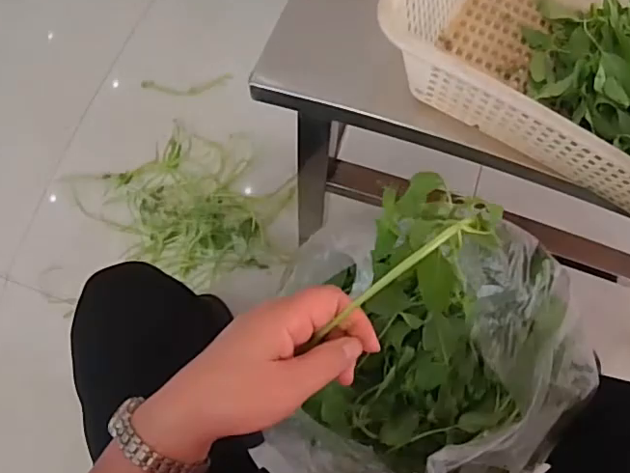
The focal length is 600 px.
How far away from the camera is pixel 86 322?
51.6 centimetres

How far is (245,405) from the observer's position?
325mm

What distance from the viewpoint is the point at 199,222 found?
1.05 metres

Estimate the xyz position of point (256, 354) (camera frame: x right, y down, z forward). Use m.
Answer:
(-0.033, 0.066, 0.328)

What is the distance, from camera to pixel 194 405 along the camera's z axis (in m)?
0.32

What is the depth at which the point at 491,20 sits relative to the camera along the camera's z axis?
1.816 ft

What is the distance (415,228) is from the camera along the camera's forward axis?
0.41m

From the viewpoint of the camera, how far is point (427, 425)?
1.951 feet

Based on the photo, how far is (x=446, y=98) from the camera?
0.48 meters

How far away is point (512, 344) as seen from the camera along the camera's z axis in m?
0.60
